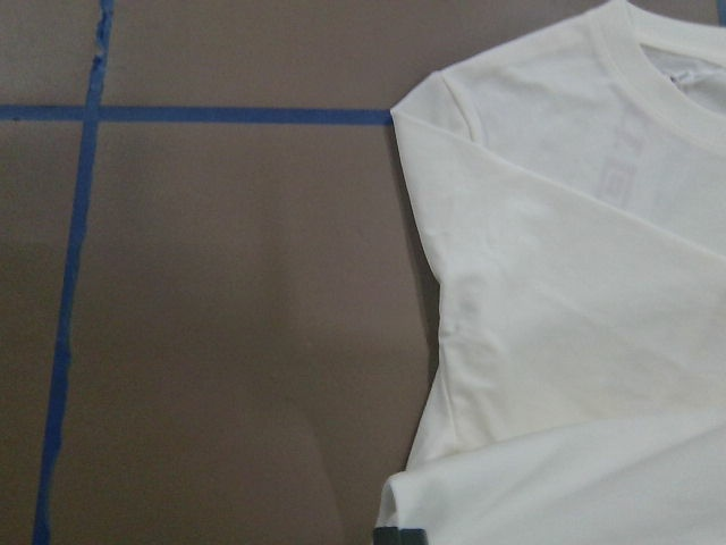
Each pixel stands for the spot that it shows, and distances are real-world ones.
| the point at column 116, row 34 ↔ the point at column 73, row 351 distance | 20 centimeters |
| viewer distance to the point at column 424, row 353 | 30 centimeters |
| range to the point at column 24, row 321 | 30 centimeters |
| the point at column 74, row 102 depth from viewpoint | 33 centimeters |
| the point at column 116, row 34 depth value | 34 centimeters |
